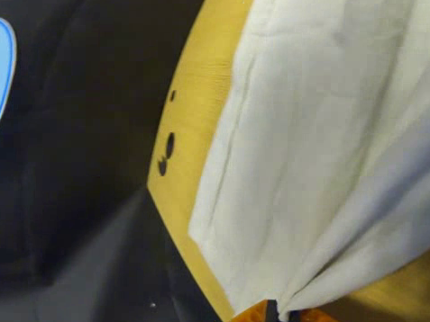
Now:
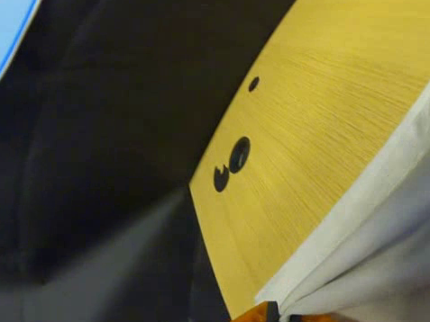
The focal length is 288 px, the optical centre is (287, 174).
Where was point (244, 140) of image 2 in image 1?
[171, 134]
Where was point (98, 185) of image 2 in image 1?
[78, 194]
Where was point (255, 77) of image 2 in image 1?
[173, 91]
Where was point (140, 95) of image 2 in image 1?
[95, 120]
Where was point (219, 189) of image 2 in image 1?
[162, 174]
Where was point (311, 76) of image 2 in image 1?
[200, 79]
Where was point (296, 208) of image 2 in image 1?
[200, 160]
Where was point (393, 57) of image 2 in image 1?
[233, 53]
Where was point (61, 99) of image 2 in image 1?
[41, 131]
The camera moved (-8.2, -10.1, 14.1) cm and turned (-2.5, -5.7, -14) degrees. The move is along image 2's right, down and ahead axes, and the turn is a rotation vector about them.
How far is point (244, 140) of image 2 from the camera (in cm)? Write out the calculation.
In image 1: (171, 134)
Lens distortion: too large to triangulate
Estimated depth ≈ 41.1 cm
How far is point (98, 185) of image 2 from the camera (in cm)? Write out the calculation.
In image 1: (78, 194)
Lens distortion: too large to triangulate
Estimated depth ≈ 41.3 cm
